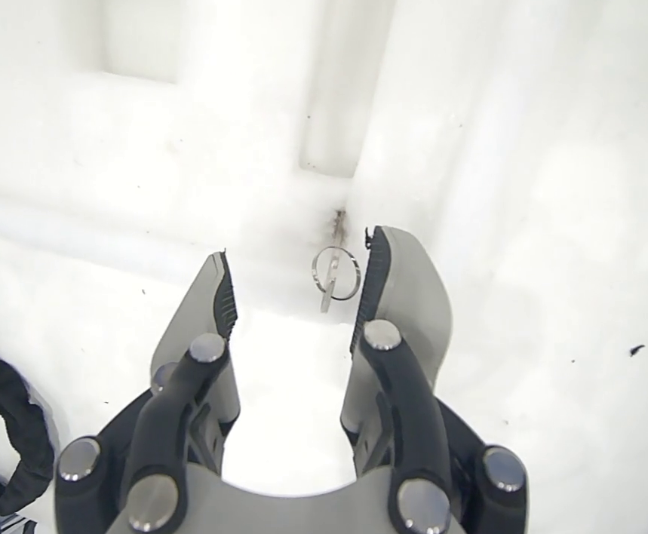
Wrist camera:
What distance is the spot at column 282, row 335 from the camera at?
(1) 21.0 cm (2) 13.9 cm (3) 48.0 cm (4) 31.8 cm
1

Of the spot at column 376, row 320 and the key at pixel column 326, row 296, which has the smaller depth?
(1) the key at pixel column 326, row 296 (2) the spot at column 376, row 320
2

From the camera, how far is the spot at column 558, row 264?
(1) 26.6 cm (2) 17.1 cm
2

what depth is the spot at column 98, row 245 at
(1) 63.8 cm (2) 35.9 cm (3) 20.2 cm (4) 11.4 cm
3

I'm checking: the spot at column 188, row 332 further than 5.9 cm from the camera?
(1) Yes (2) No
1

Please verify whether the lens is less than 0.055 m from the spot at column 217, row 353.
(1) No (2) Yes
1

